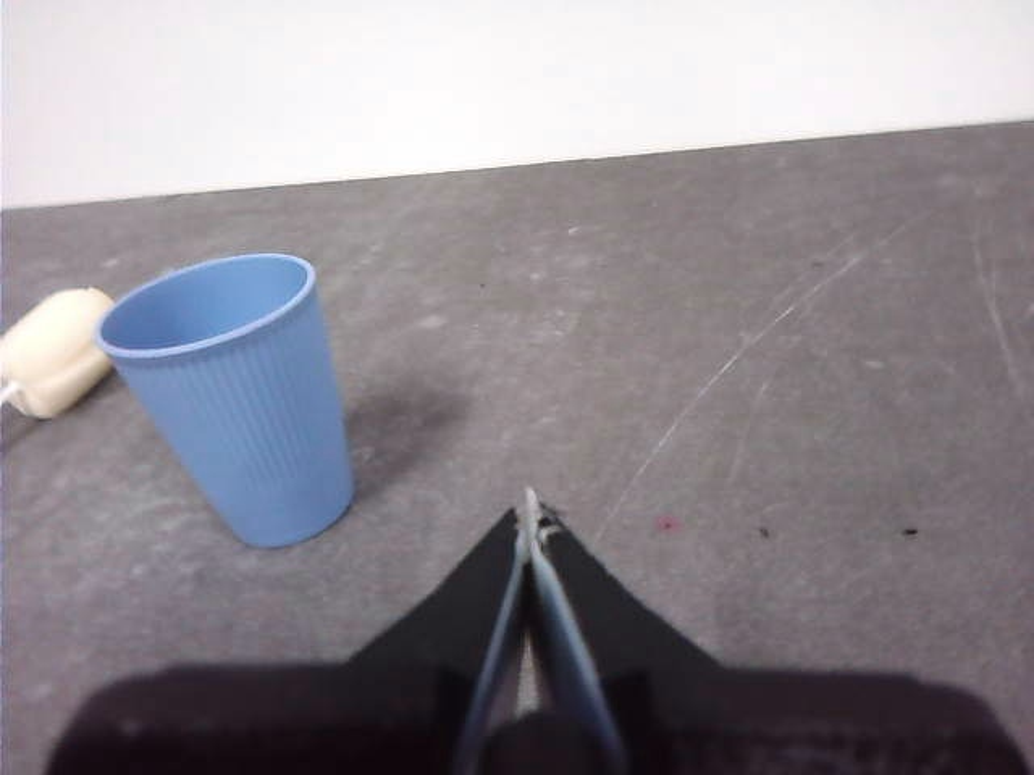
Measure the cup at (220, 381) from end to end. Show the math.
True size ~ 12.3 cm
Endpoints: (197, 265), (254, 545)
Size in the image = sqrt((254 - 197)**2 + (545 - 265)**2) = 286 px
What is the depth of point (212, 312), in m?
0.319
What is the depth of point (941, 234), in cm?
47.6
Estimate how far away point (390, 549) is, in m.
0.306
